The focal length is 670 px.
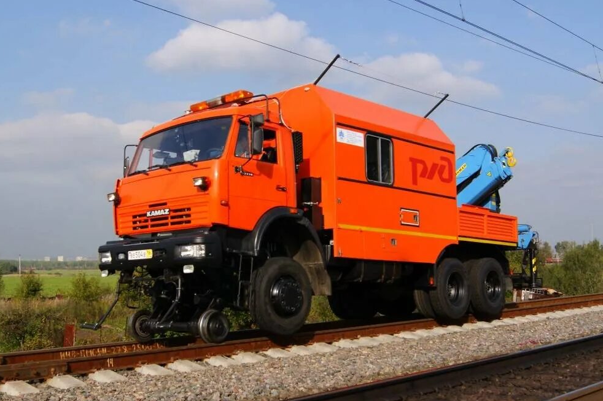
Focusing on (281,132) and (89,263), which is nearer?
(281,132)

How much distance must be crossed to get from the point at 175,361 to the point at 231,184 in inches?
94.3

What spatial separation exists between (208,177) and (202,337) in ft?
6.81

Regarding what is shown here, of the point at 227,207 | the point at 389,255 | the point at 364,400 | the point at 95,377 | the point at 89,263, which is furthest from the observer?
the point at 89,263

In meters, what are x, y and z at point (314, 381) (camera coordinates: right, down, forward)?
(0.14, 2.09, 7.67)

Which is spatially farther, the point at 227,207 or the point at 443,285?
the point at 443,285

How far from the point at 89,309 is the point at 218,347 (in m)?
13.2

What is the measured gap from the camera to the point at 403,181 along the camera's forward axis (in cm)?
1178

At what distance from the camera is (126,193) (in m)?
9.75

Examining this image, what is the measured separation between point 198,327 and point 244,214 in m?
1.64

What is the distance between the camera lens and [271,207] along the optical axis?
951 cm

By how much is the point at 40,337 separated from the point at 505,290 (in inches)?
421

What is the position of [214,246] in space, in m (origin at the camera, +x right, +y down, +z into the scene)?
(-1.09, 0.58, 8.32)

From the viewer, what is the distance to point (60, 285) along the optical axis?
31390mm

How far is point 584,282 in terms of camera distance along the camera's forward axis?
41.3 m

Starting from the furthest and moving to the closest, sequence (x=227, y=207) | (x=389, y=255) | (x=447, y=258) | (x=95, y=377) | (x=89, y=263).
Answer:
(x=89, y=263) > (x=447, y=258) > (x=389, y=255) > (x=227, y=207) > (x=95, y=377)

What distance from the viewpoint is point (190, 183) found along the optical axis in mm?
8874

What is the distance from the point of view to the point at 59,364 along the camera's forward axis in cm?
723

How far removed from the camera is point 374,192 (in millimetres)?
11102

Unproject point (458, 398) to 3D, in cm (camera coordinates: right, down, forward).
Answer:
(148, 188, 638)

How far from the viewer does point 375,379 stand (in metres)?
8.06

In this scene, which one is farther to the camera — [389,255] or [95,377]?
[389,255]

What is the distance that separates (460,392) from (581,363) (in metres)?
2.83
